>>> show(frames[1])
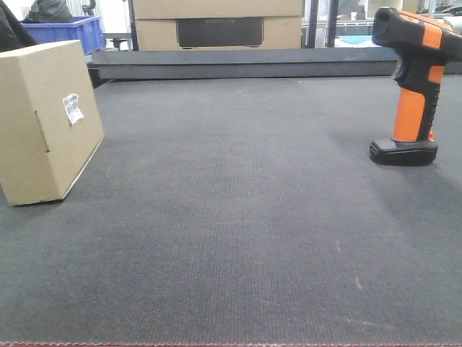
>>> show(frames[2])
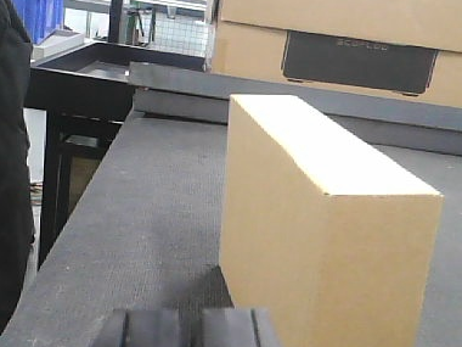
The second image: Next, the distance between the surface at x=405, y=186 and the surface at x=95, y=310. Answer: approx. 0.240 meters
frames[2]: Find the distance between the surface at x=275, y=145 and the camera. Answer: approx. 0.347 meters
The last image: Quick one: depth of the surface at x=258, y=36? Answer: approx. 0.977 meters
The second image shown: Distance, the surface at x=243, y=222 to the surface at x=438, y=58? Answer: approx. 0.712 meters
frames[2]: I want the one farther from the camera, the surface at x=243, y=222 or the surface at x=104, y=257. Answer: the surface at x=104, y=257
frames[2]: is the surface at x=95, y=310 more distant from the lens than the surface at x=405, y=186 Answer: yes
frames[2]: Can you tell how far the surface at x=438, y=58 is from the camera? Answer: approx. 1.016 meters
